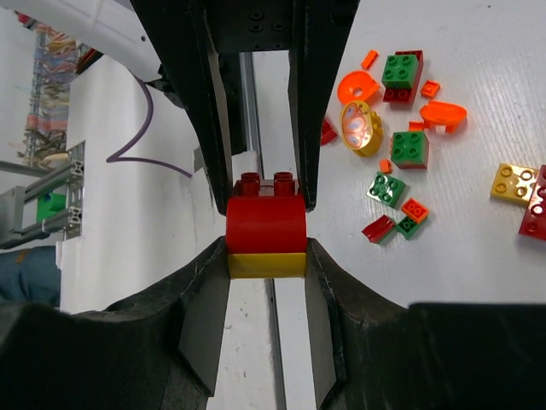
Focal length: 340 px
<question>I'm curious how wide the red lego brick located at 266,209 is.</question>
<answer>3.1 cm.</answer>
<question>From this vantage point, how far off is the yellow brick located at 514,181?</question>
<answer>31.4 cm.</answer>
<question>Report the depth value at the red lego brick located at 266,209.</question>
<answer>13.6 cm.</answer>
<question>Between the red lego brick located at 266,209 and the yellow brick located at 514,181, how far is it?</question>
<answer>29.0 cm.</answer>
